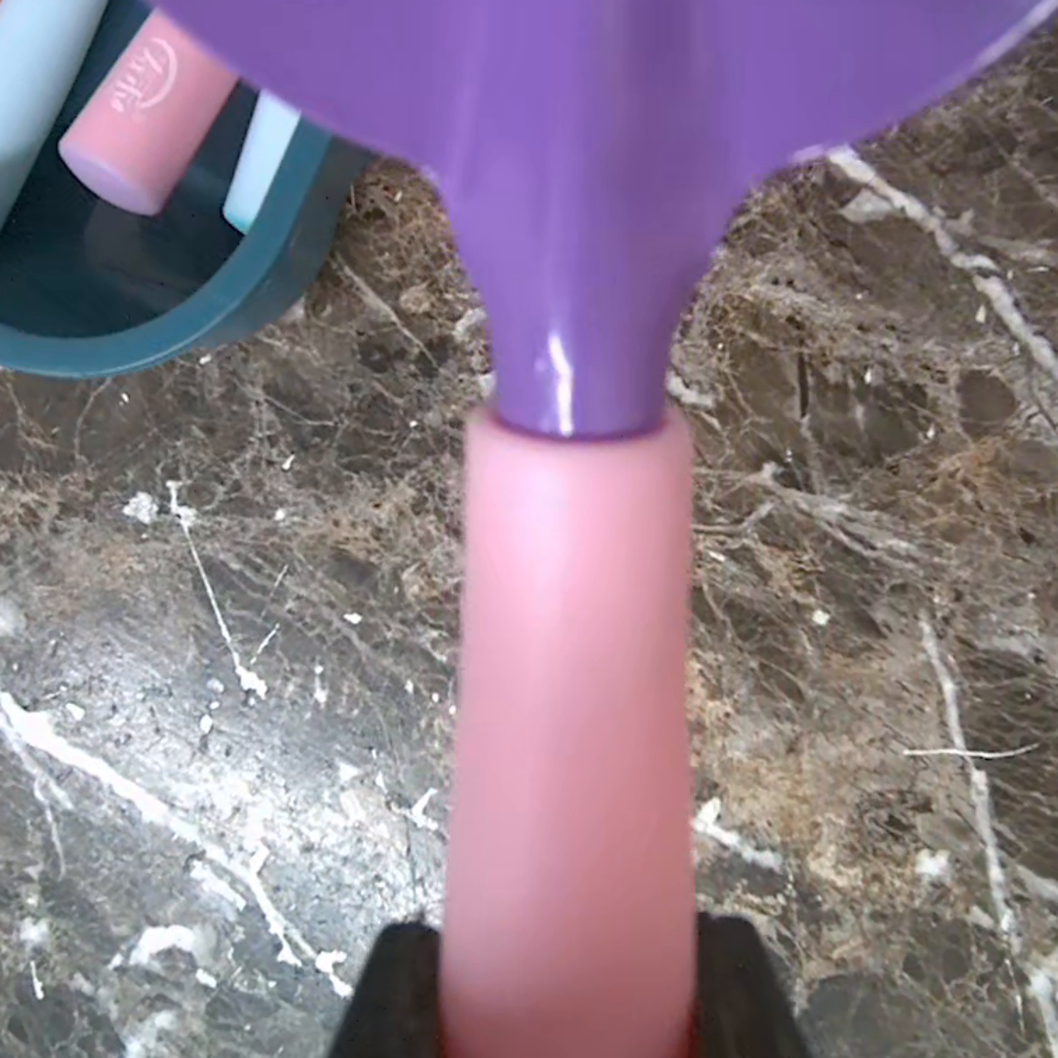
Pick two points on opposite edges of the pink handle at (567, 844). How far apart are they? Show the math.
Physical size ≈ 1.9 cm
Endpoints: (449, 844), (691, 846)
Size in pixels = √((691 − 449)² + (846 − 844)²) = 242 px
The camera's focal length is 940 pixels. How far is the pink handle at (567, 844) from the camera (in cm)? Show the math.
Depth = focal length × physical size / size in pixels = 940 × 1.9 / 242 = 7.4 cm
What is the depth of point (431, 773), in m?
0.263
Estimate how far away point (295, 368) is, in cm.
26.8
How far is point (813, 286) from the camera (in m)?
0.260
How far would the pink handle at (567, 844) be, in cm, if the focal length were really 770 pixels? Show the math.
Depth = focal length × physical size / size in pixels = 770 × 1.9 / 242 = 6.0 cm
